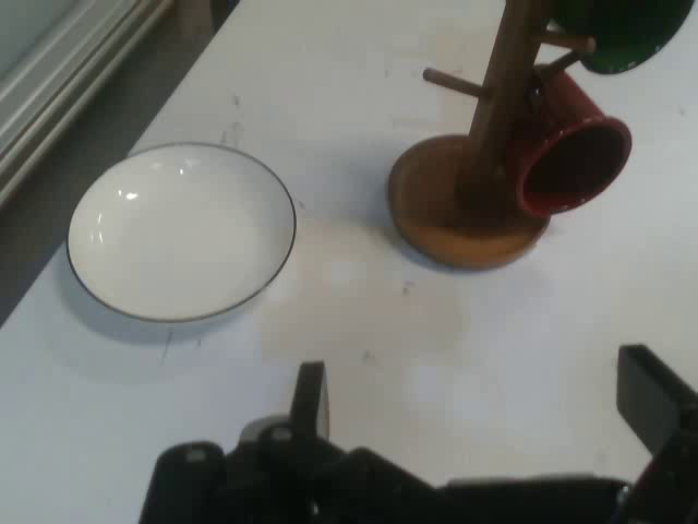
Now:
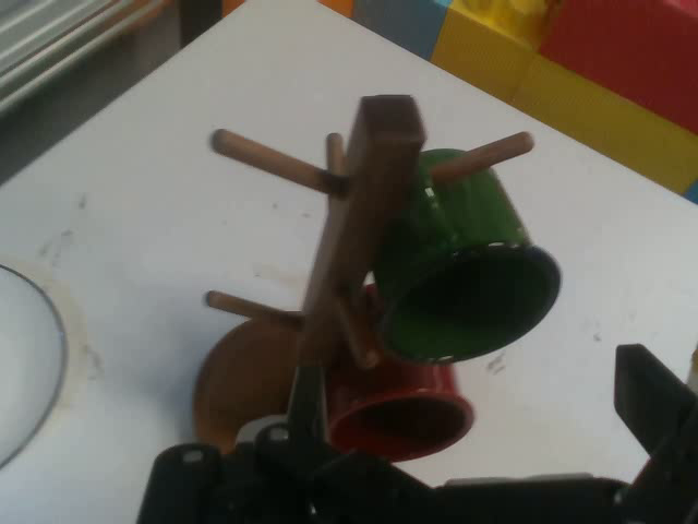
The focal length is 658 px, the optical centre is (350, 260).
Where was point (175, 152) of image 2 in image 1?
[290, 48]
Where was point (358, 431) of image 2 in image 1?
[532, 192]
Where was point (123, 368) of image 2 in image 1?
[323, 205]
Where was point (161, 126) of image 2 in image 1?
[271, 32]
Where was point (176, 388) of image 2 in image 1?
[368, 210]
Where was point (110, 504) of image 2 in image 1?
[357, 293]
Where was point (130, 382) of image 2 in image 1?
[333, 213]
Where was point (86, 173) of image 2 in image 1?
[229, 78]
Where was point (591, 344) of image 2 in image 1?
[680, 114]
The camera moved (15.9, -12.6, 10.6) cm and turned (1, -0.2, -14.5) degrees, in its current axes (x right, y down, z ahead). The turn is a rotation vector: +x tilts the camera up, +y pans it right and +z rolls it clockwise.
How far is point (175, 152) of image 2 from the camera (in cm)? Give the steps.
Match in image 1: (290, 48)
Lens distortion: small
With the camera's turn undone = (290, 48) rotated by (-1, 0.2, 14.5) degrees = (346, 53)
Parallax in x = 346 - 175 = 171 px
Pixels from centre = 346 - 350 = -4 px
Depth = (focal length * move right - pixels from centre * move ahead) / parallax = (658 * 15.9 - (-4) * 10.6) / 171 = (10462.2 - (-42.4)) / 171 = 10504.6 / 171 = 61.4 cm
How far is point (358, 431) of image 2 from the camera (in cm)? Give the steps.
Match in image 1: (532, 192)
Lens distortion: small
With the camera's turn undone = (532, 192) rotated by (-1, 0.2, 14.5) degrees = (544, 251)
Parallax in x = 544 - 358 = 186 px
Pixels from centre = 544 - 350 = 194 px
Depth = (focal length * move right - pixels from centre * move ahead) / parallax = (658 * 15.9 - 194 * 10.6) / 186 = (10462.2 - 2056.4) / 186 = 8405.8 / 186 = 45.2 cm
